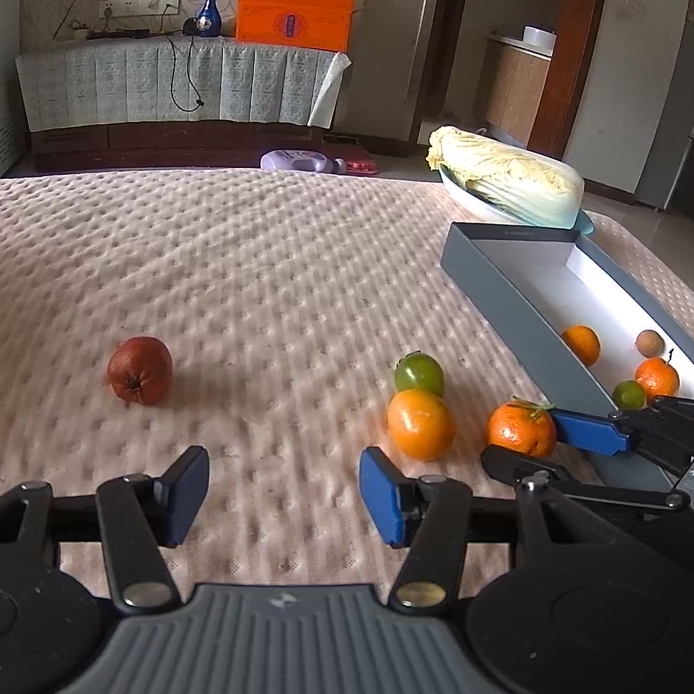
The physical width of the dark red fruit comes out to 33 mm.
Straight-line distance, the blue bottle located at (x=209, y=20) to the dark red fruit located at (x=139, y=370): 1804 mm.
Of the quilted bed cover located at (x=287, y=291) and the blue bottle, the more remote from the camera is the blue bottle.
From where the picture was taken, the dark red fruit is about 215 mm away.
